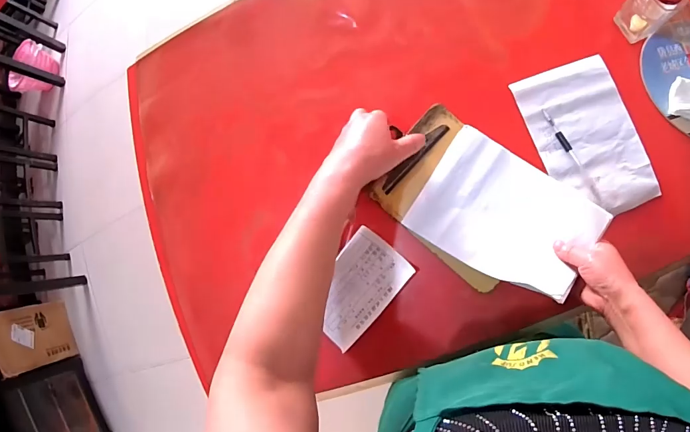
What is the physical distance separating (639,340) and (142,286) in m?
1.293

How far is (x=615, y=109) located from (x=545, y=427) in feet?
1.460

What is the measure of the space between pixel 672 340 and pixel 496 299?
0.746 feet

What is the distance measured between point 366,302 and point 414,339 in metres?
0.078

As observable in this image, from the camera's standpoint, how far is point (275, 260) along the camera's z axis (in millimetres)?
331

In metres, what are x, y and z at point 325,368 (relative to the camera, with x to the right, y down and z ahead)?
(-0.032, 0.199, 0.517)

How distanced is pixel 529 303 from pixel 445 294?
0.109 metres

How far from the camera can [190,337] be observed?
1.921 ft

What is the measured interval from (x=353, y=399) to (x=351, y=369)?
5.3cm

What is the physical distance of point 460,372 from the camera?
306 millimetres

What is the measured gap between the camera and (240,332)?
29.8cm

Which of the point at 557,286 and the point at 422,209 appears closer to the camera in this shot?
the point at 557,286

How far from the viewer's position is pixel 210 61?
581 mm

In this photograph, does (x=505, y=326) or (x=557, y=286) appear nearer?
(x=557, y=286)

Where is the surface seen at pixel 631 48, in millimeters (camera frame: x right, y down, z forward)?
(387, -241, 436)

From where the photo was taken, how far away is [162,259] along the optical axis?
0.609 metres

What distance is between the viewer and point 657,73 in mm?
426

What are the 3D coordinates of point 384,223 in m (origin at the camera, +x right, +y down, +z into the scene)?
(0.050, 0.010, 0.516)

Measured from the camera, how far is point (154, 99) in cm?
60.5

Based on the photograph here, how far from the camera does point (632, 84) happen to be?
43.6cm
